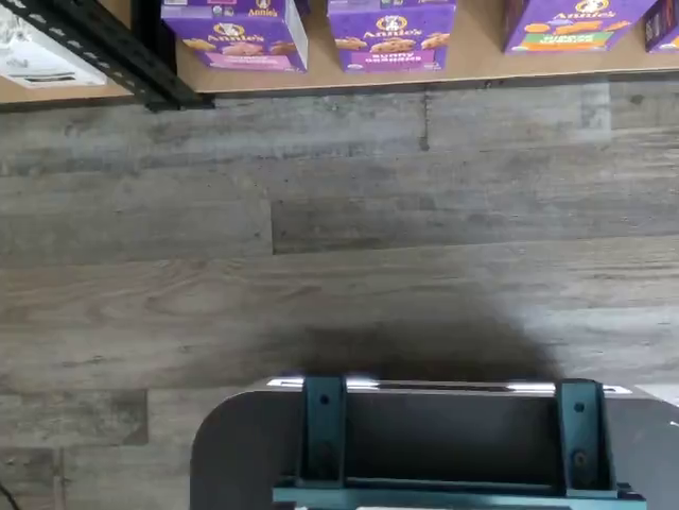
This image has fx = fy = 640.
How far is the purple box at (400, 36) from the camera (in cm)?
75.0
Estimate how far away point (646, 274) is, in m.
0.92
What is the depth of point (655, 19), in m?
0.83
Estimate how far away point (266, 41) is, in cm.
77.1
